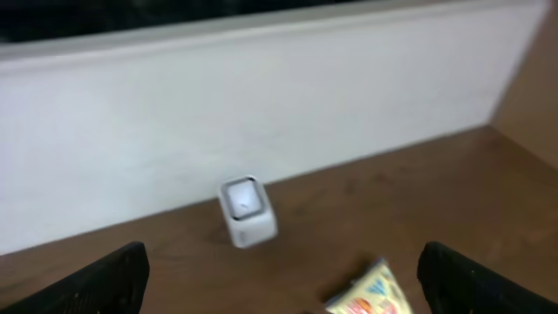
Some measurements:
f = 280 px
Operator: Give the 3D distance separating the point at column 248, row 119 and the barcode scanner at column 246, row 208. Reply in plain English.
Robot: The estimated distance from the barcode scanner at column 246, row 208 to the point at column 248, row 119 is 17.4 centimetres.
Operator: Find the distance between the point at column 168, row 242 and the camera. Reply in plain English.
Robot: From the lens, the point at column 168, row 242 is about 58.0 centimetres away.
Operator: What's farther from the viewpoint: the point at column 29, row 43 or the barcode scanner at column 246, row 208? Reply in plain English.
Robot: Of the pair the point at column 29, row 43 and the barcode scanner at column 246, row 208, the one farther out is the barcode scanner at column 246, row 208.
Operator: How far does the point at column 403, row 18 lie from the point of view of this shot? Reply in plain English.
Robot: Measured from the camera, the point at column 403, row 18 is 53.1 centimetres away.
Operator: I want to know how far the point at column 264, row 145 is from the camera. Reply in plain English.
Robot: The range from the camera to the point at column 264, row 145 is 60.6 centimetres.
